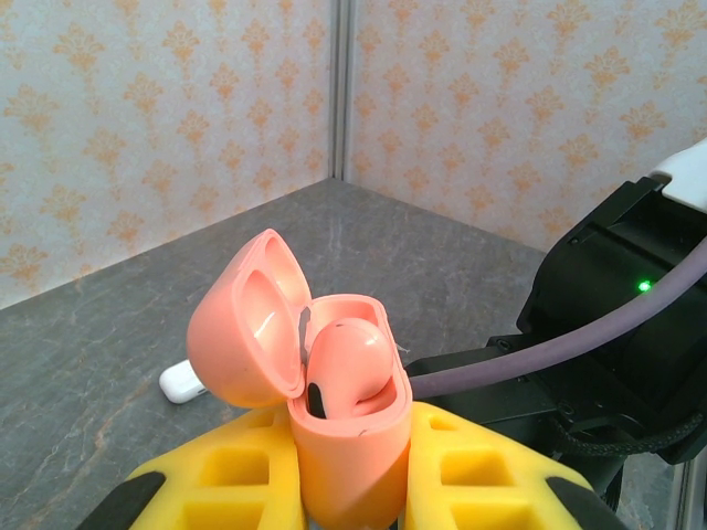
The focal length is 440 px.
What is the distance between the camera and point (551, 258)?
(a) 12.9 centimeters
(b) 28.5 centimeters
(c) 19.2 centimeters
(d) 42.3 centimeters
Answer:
c
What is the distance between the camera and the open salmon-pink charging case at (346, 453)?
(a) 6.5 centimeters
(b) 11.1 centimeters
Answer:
a
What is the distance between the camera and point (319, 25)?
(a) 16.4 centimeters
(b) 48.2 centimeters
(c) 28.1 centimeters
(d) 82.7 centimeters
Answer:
d
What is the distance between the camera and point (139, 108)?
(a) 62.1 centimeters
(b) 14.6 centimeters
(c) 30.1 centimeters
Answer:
a
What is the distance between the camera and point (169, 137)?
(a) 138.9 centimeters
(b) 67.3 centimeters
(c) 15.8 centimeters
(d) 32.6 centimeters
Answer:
b
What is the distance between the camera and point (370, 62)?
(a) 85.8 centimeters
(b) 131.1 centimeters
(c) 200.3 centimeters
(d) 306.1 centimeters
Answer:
a
